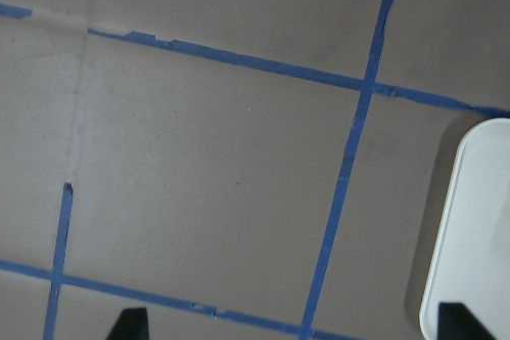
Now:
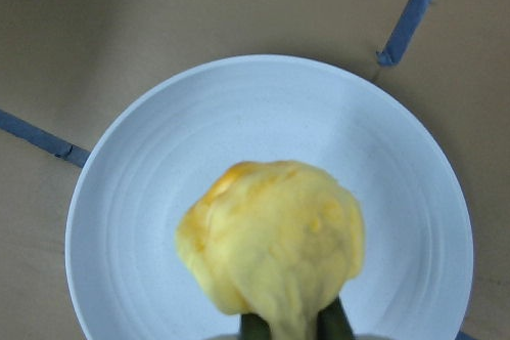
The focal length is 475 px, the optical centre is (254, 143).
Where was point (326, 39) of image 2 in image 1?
out of view
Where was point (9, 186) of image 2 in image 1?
out of view
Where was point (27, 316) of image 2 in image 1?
out of view
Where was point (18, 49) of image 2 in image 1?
out of view
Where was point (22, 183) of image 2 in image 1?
out of view
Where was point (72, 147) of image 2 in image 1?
out of view
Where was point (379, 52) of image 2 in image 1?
out of view
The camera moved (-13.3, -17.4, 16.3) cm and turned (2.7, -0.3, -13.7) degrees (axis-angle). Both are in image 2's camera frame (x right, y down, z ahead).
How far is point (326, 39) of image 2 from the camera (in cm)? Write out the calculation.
In image 1: out of view, so can't triangulate
Depth: about 24.6 cm
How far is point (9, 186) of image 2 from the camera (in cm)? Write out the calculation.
In image 1: out of view, so can't triangulate
Depth: about 27.1 cm
